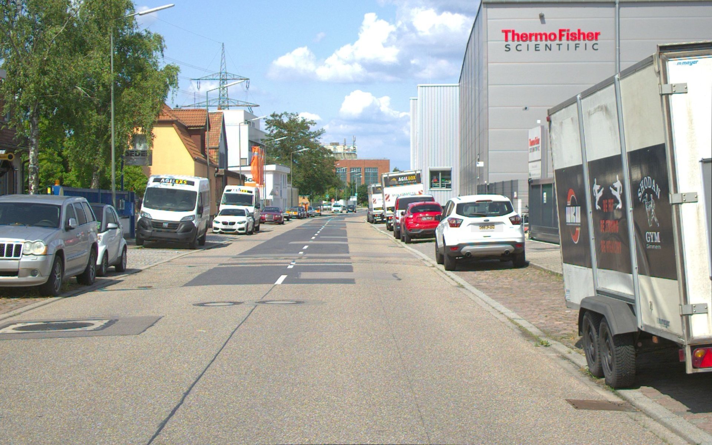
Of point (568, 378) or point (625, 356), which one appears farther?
point (568, 378)

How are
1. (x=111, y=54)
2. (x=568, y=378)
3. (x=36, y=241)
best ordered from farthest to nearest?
1. (x=111, y=54)
2. (x=36, y=241)
3. (x=568, y=378)

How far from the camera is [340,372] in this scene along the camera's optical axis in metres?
11.7

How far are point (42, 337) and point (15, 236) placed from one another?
20.8ft

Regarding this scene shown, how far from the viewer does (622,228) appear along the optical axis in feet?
36.2

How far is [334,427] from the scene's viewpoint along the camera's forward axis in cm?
897

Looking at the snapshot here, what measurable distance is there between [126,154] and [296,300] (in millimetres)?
29657

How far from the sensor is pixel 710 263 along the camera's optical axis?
9118 millimetres

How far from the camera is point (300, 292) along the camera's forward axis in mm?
21725

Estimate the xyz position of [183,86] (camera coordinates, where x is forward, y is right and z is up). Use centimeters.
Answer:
(4969, -666, 512)

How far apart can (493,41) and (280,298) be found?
40.8m

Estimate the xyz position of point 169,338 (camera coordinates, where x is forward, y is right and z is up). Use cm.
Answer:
(1465, -213, -138)

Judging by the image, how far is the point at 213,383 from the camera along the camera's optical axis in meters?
11.0

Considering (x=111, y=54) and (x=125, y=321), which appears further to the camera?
(x=111, y=54)

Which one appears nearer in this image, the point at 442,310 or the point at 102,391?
the point at 102,391

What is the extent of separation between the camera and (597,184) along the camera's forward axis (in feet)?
39.1

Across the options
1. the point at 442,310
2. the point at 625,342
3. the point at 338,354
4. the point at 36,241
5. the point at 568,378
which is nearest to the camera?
the point at 625,342

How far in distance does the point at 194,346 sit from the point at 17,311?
19.6 feet

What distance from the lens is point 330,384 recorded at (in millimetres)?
11028

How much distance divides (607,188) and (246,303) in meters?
8.90

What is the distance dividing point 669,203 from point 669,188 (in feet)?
0.34

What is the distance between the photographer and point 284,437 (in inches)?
335

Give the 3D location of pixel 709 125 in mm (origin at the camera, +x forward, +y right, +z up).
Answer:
(9075, 2540, 652)
